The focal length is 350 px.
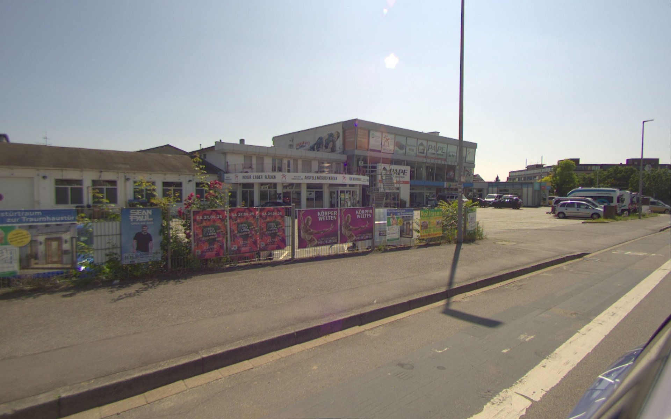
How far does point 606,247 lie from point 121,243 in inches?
600

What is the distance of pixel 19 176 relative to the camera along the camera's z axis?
2446 cm

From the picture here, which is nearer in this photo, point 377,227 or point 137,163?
point 377,227

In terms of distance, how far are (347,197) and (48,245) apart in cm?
2795

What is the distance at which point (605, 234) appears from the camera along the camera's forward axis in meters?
17.0

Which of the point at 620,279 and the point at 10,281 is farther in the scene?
the point at 620,279

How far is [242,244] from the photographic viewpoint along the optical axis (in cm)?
663

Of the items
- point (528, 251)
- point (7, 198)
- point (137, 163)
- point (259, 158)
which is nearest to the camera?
point (528, 251)

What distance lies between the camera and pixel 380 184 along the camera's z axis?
4406cm

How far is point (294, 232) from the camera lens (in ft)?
24.5

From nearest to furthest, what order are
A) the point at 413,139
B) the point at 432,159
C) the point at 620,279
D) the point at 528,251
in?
the point at 620,279 → the point at 528,251 → the point at 413,139 → the point at 432,159

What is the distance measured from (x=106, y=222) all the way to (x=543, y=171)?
7525 cm

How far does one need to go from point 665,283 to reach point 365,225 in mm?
6143

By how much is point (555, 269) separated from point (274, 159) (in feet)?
107

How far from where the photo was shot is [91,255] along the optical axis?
5313 mm

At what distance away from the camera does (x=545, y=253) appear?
982 centimetres

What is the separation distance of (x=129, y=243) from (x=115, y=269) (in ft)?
1.37

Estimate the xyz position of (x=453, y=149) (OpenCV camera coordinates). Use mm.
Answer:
(19971, -8869, 56764)

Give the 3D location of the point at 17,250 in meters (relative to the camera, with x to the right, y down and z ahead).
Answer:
(-4.16, 0.57, 4.60)

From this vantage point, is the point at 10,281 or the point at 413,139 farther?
the point at 413,139

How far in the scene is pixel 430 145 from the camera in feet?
173

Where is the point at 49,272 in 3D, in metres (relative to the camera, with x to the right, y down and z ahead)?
(-3.97, 0.91, 4.89)

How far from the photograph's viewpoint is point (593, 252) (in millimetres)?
11353
